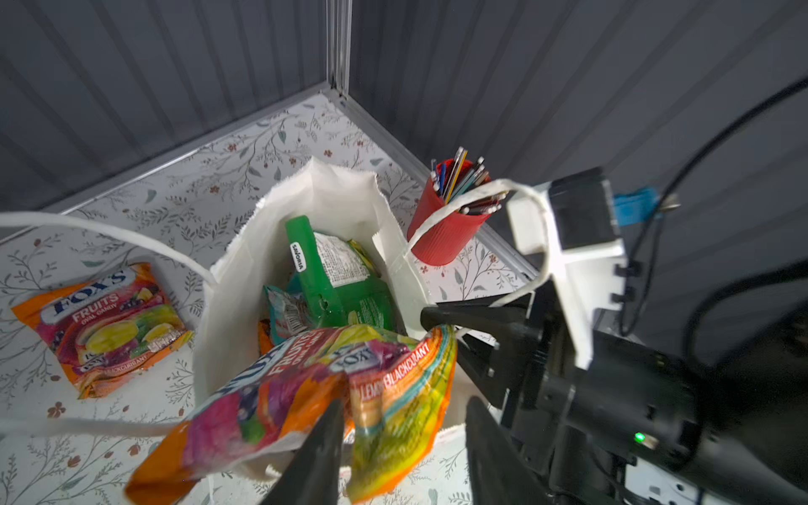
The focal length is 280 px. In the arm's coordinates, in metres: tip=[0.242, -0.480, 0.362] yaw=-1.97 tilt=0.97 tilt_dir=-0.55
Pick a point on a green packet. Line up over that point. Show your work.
Green packet: pixel (346, 293)
Where the gripper would land: (390, 416)
Offset right in the picture ≈ -0.019 m
Offset up in the picture ≈ 0.087 m
Picture right, in the arm's axes = (cos(yaw), sin(yaw)) = (cos(-1.97), sin(-1.97)) = (-0.389, -0.921)
Picture up, in the arm's axes = (-sin(yaw), cos(yaw)) = (0.921, -0.389)
Move = offset right × picture right + offset up × picture up = -0.019 × (-0.389, -0.921) + 0.087 × (0.921, -0.389) = (0.088, -0.016) m
Target = tip + move = (0.242, -0.480) + (0.088, -0.016) = (0.330, -0.496) m
Length of the move = √(0.088² + (-0.016)²) = 0.089 m
Lined up already (within 0.02 m)? 0.089 ≥ 0.02, so no
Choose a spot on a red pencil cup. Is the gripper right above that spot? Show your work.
Red pencil cup: pixel (444, 240)
Where the gripper would land: (390, 416)
Offset right in the picture ≈ 0.129 m
Offset up in the picture ≈ 0.228 m
Picture right, in the arm's axes = (cos(yaw), sin(yaw)) = (cos(-1.97), sin(-1.97)) = (-0.389, -0.921)
Picture up, in the arm's axes = (-sin(yaw), cos(yaw)) = (0.921, -0.389)
Move = offset right × picture right + offset up × picture up = 0.129 × (-0.389, -0.921) + 0.228 × (0.921, -0.389) = (0.160, -0.208) m
Target = tip + move = (0.242, -0.480) + (0.160, -0.208) = (0.402, -0.688) m
Length of the move = √(0.160² + (-0.208)²) = 0.262 m
Lined up (within 0.02 m)? 0.262 ≥ 0.02, so no
